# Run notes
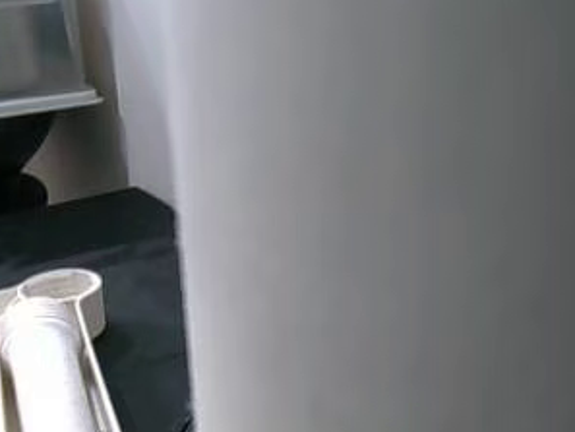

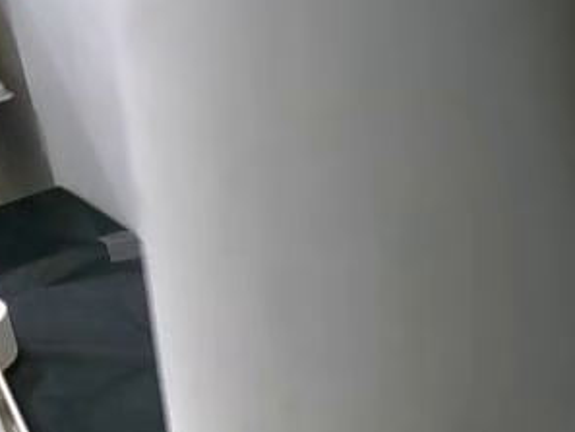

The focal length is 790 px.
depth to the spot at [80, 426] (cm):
43.0
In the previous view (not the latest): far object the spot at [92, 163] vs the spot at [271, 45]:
spot at [92, 163]
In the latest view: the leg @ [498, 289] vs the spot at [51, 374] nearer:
leg @ [498, 289]
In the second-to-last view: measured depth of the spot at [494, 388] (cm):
4.3
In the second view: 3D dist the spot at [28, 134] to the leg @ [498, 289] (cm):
81.4
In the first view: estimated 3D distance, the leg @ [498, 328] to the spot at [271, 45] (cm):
1.9
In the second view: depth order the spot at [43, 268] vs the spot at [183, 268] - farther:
spot at [43, 268]
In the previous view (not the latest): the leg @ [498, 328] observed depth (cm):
4.2
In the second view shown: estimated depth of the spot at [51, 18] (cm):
67.4
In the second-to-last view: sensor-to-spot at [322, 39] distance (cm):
4.0
